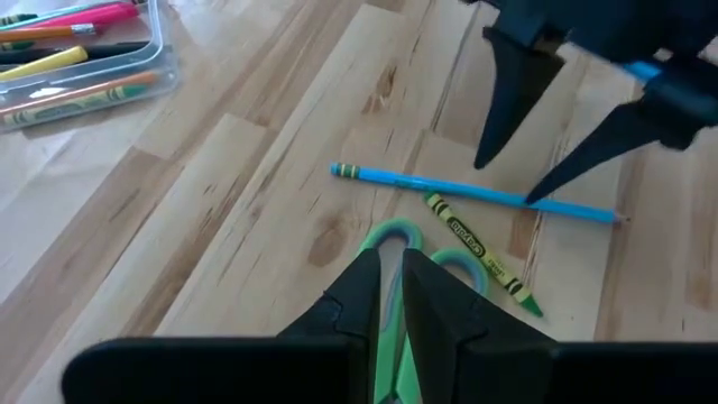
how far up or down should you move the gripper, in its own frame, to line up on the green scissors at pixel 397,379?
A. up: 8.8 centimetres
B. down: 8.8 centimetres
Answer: B
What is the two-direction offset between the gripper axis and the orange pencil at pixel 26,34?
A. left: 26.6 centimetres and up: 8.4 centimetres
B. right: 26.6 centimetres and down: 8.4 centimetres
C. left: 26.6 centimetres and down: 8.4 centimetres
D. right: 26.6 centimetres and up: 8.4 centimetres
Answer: A
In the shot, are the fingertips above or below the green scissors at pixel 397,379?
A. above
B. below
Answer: A
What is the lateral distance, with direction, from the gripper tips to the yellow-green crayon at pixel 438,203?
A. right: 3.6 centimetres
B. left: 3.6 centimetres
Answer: A
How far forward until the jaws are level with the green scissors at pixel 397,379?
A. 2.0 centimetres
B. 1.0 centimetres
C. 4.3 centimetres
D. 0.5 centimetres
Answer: C
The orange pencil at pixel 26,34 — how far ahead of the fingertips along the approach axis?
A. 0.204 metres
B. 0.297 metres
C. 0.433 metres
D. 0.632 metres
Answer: A
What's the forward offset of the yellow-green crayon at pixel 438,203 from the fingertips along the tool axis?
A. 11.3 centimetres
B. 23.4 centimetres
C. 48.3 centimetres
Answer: A
